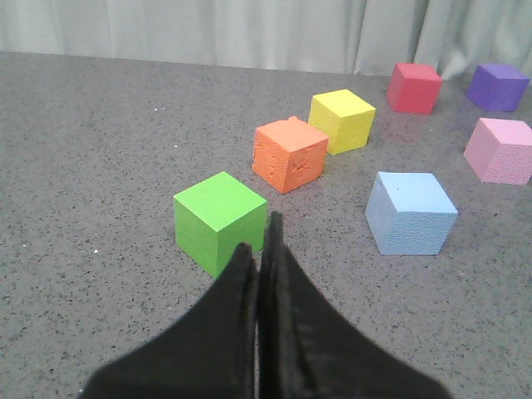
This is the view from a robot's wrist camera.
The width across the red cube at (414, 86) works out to 8.0 centimetres.
